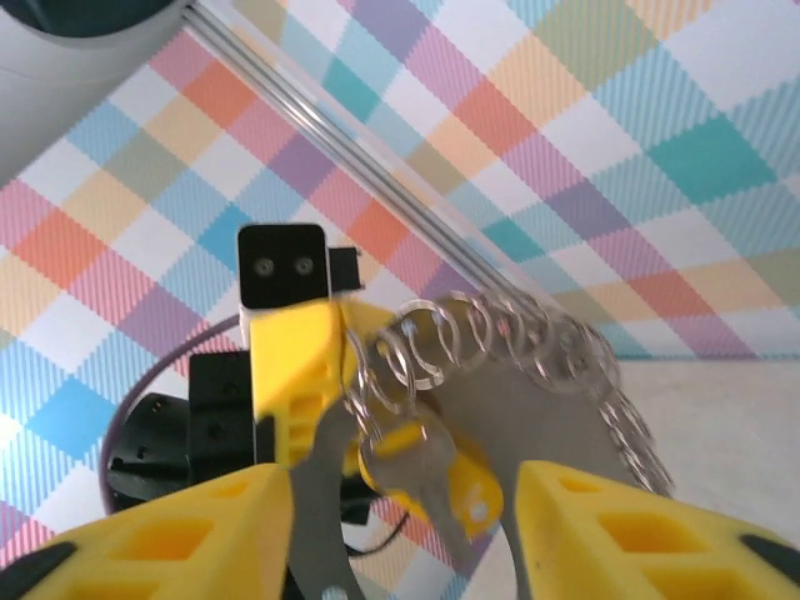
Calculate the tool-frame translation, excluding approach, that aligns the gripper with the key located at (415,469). 0.4 centimetres right / 2.3 centimetres down.
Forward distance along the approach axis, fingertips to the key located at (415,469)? 2.7 centimetres.
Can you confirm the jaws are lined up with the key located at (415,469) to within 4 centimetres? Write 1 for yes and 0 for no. 1
